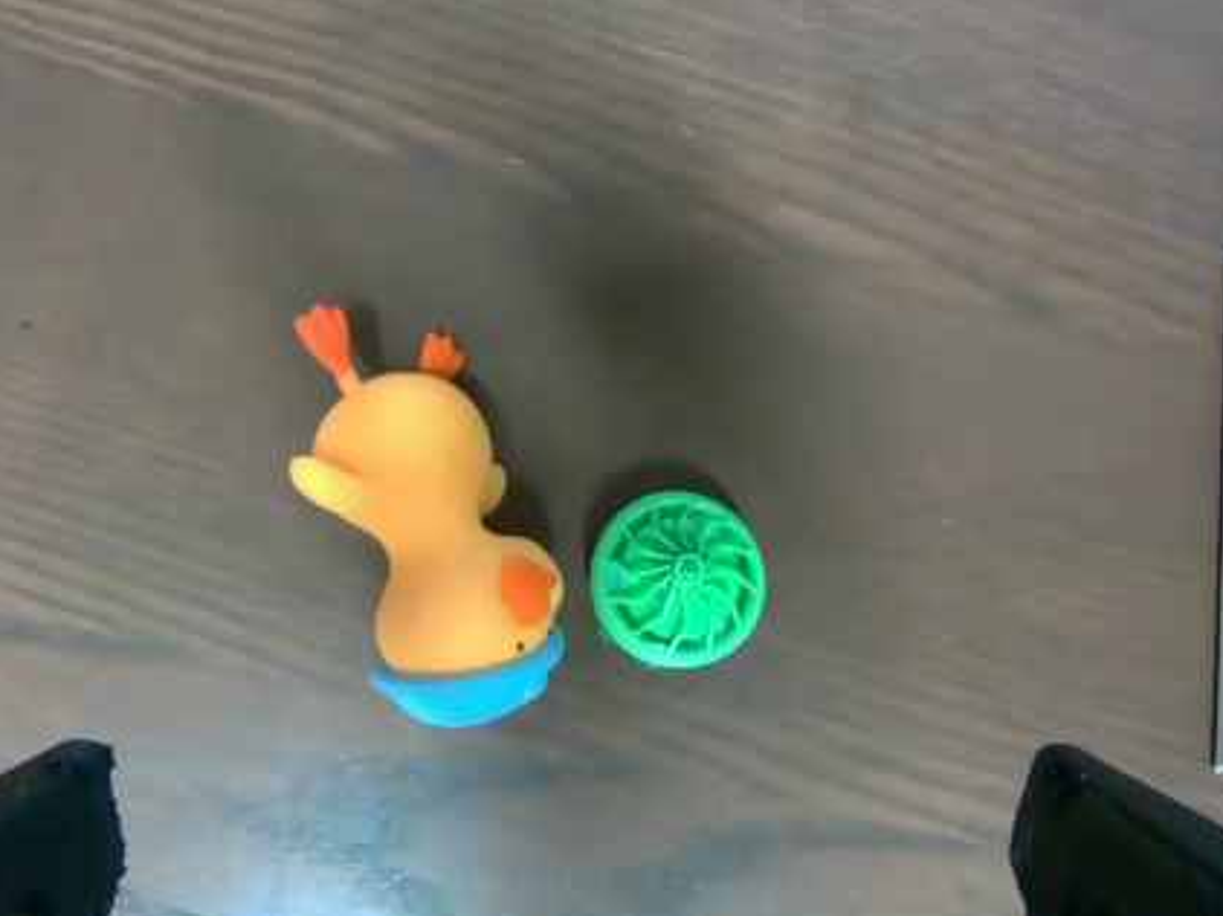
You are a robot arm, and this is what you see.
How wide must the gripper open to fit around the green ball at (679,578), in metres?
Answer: 0.052 metres
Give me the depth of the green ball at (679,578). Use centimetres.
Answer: 27.1 centimetres
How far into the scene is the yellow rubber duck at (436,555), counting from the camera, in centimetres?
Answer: 25.1 centimetres
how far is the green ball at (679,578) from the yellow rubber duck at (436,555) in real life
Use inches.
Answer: 2.8 inches
